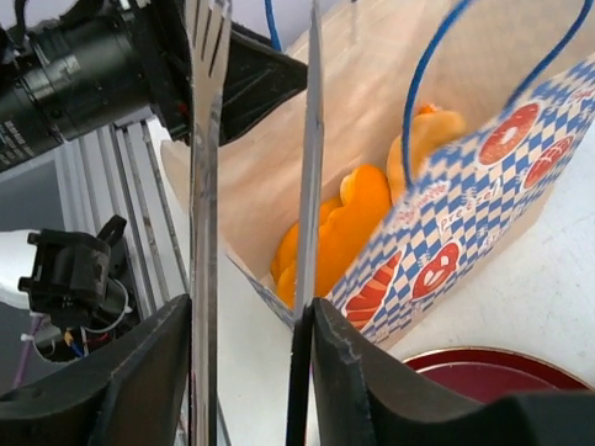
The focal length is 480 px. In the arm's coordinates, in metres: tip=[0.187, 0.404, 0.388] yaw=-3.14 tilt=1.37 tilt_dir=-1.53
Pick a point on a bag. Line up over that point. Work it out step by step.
Bag: at (483, 190)
Going straight down, the gripper lands at: (251, 307)
Error right in the picture: about 0.118 m
Error up in the picture: about 0.131 m
Picture right, in the arm's axes = (cos(yaw), sin(yaw)) = (cos(-3.14), sin(-3.14)) = (-1.000, -0.002)
Picture up, in the arm's axes = (-sin(yaw), cos(yaw)) = (0.002, -1.000)
Move = error right * picture right + error up * picture up = 0.118 * (-1.000, -0.002) + 0.131 * (0.002, -1.000) = (-0.118, -0.131) m
Goal = tip + move = (0.187, 0.404) + (-0.118, -0.131) = (0.069, 0.273) m
Length of the move = sqrt((-0.118)^2 + (-0.131)^2) = 0.176 m
Already lined up (within 0.02 m)? 0.176 >= 0.02, so no
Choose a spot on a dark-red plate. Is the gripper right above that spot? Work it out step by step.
Dark-red plate: at (485, 375)
Going straight down, the gripper lands at: (251, 307)
Error right in the picture: about 0.143 m
Error up in the picture: about 0.056 m, after correcting for the viewing angle (in raw pixels, the point is below the landing spot)
Picture right, in the arm's axes = (cos(yaw), sin(yaw)) = (cos(-3.14), sin(-3.14)) = (-1.000, -0.002)
Picture up, in the arm's axes = (-sin(yaw), cos(yaw)) = (0.002, -1.000)
Move = error right * picture right + error up * picture up = 0.143 * (-1.000, -0.002) + 0.056 * (0.002, -1.000) = (-0.143, -0.056) m
Goal = tip + move = (0.187, 0.404) + (-0.143, -0.056) = (0.044, 0.348) m
Length of the move = sqrt((-0.143)^2 + (-0.056)^2) = 0.154 m
Lined up (within 0.02 m)? 0.154 >= 0.02, so no
